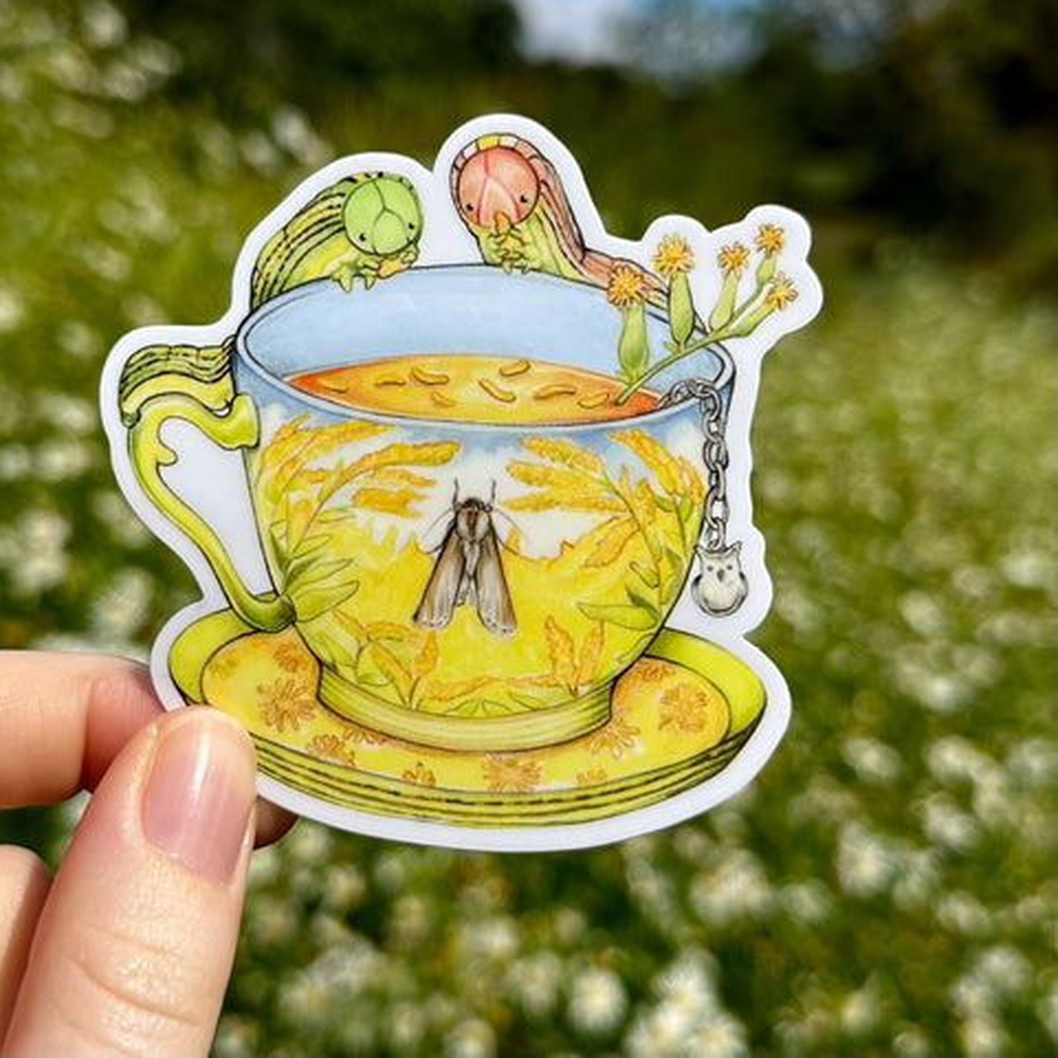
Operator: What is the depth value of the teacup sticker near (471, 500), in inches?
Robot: Maybe 6.7 in.
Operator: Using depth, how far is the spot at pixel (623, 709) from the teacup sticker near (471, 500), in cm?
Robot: Approximately 2.8 cm.
